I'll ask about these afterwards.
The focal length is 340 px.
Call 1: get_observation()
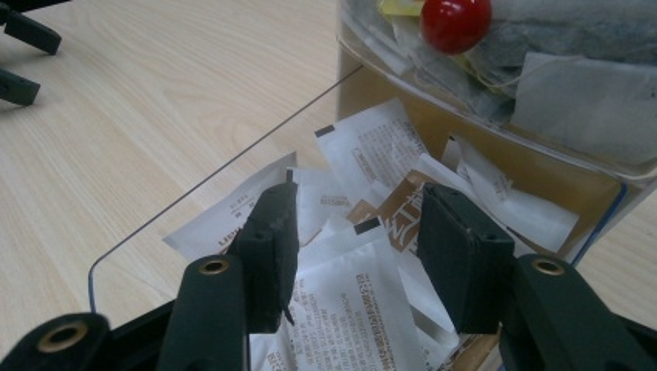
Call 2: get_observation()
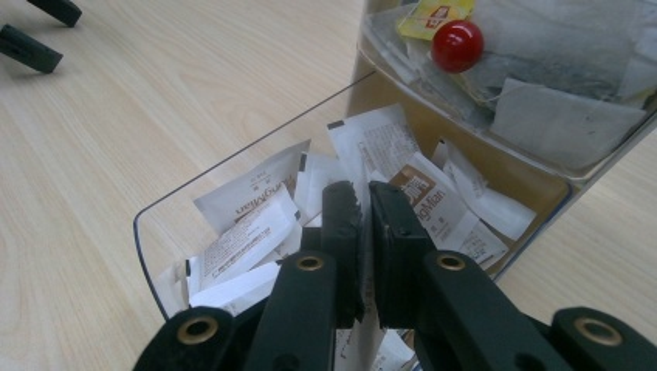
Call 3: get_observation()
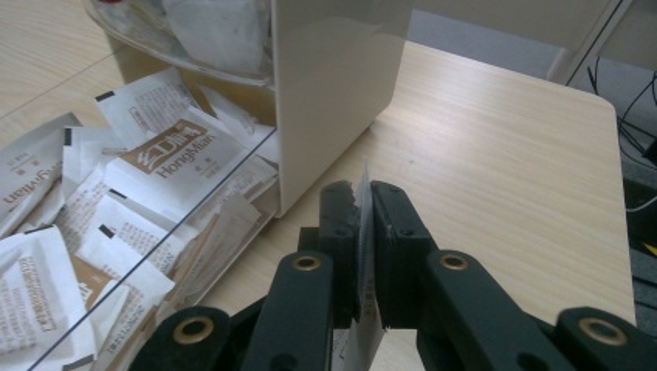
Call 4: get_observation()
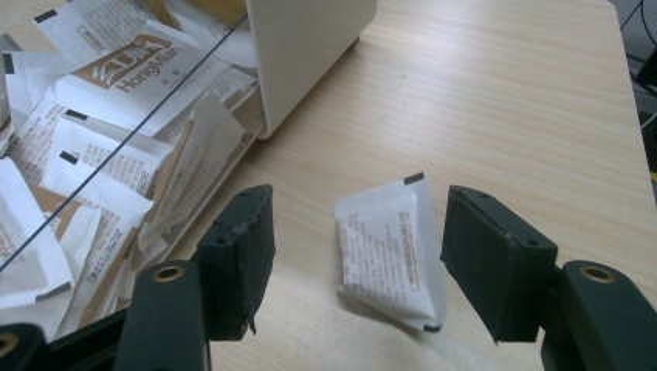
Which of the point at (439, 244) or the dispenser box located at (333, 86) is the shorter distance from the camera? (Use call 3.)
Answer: The dispenser box located at (333, 86) sits closer.
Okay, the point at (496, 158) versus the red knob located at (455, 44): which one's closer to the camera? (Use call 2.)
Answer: The red knob located at (455, 44) is nearer.
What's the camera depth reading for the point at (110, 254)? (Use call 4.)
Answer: Roughly 12.1 cm.
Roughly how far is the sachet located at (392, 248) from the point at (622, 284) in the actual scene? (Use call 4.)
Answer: 9.0 cm or so.
